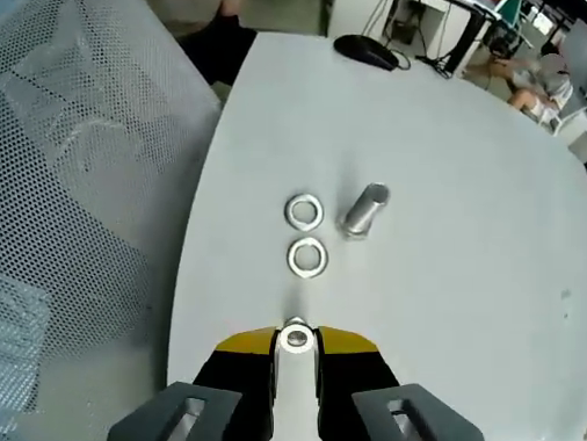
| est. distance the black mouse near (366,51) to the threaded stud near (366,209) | 30.0 centimeters |
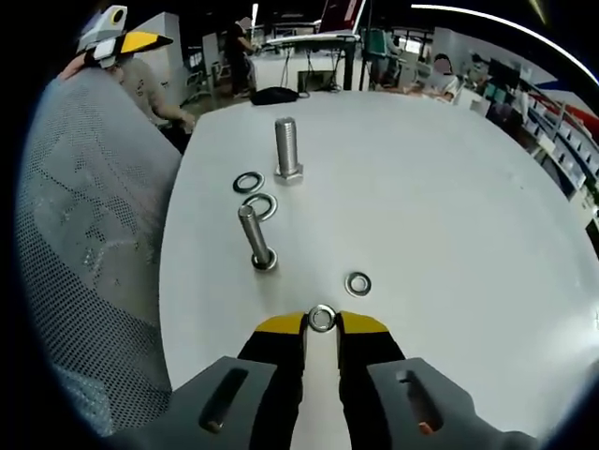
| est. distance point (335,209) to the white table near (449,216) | 13.2 centimeters |
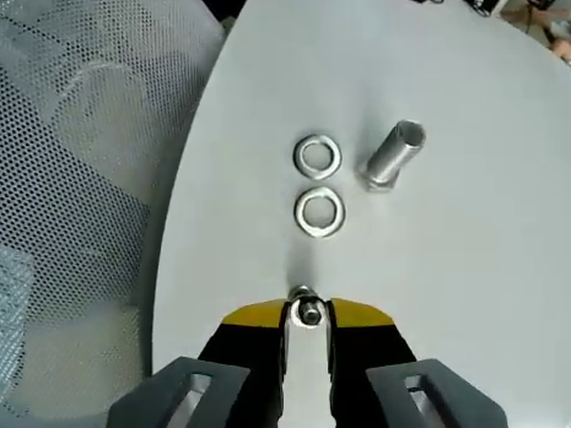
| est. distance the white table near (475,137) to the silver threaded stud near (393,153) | 14.0 centimeters |
